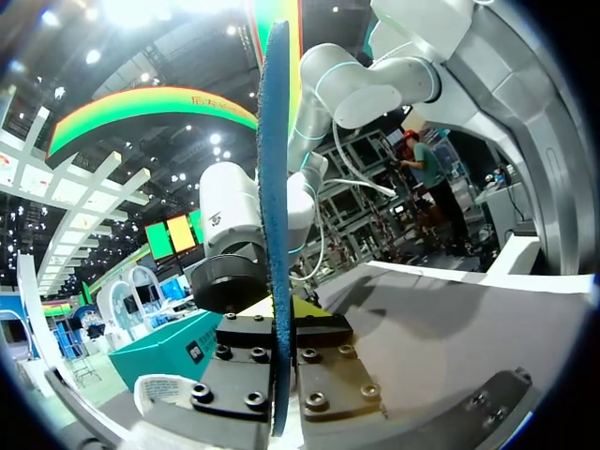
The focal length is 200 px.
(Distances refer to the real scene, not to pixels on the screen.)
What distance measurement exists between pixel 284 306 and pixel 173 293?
6.976 meters

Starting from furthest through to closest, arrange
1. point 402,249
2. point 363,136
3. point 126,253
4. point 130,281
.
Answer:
point 126,253, point 130,281, point 402,249, point 363,136

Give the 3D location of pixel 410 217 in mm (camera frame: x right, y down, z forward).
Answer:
(1794, -101, 2683)

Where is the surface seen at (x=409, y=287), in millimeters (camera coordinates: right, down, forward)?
(275, 150, 398)

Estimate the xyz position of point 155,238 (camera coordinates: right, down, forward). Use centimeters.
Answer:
(-520.8, 53.0, 615.8)

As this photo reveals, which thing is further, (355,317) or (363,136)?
(363,136)

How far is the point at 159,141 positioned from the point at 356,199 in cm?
514.9

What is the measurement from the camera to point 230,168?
1.084 ft

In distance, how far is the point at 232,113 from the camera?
410.0cm

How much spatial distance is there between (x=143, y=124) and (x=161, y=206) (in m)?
3.700

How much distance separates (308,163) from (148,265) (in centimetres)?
807.9

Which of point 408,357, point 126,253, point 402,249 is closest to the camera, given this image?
point 408,357

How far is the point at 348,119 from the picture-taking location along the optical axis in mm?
319

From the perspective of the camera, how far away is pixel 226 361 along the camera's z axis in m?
0.062

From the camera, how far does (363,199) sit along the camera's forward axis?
92.35 inches

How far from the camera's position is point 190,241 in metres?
6.778

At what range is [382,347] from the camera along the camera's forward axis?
249mm

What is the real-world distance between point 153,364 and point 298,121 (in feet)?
2.311

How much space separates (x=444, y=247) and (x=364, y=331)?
8.242 ft

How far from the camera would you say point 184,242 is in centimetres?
665.2

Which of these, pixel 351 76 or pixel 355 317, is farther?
pixel 355 317

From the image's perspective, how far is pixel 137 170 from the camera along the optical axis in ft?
14.431
